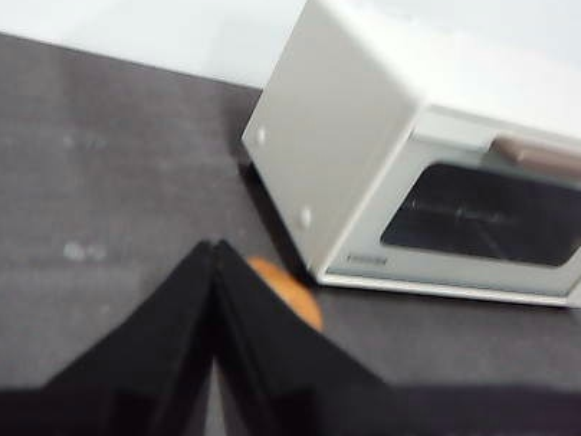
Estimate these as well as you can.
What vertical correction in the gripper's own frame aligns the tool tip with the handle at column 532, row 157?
Down: 11.6 cm.
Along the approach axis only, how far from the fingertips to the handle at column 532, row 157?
33.9 cm.
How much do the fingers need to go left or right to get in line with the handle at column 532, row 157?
Right: 23.4 cm.
